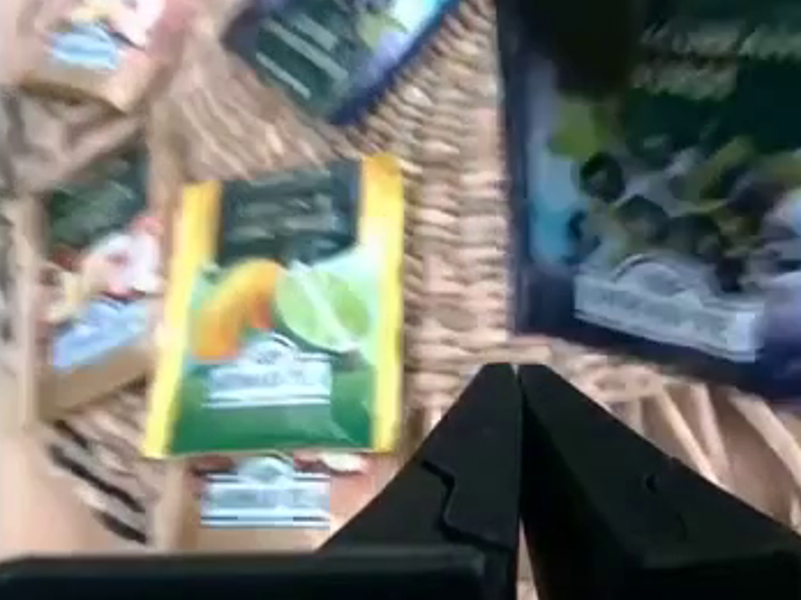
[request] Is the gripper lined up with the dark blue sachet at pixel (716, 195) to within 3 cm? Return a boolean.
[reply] false
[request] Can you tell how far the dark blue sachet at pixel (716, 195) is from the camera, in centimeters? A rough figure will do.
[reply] 12
